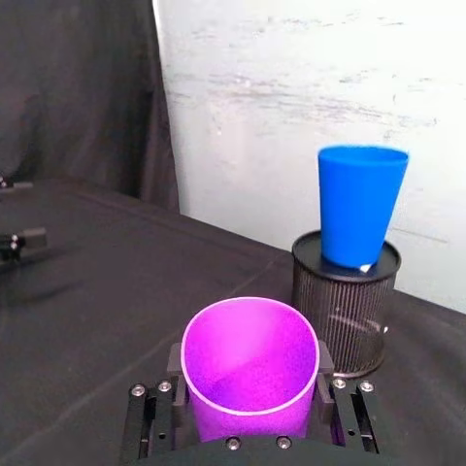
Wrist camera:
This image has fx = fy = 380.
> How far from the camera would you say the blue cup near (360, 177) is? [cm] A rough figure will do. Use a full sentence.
Looking through the camera, the blue cup near (360, 177) is about 25 centimetres away.
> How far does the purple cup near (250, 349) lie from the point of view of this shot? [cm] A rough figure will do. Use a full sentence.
The camera is separated from the purple cup near (250, 349) by 17 centimetres.
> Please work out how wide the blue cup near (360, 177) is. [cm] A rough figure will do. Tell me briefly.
The width of the blue cup near (360, 177) is 5 centimetres.
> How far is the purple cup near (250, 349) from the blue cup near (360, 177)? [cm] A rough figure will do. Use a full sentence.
The distance of the purple cup near (250, 349) from the blue cup near (360, 177) is about 14 centimetres.
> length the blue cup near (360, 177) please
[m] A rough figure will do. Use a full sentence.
From one end to the other, the blue cup near (360, 177) is roughly 0.09 metres.
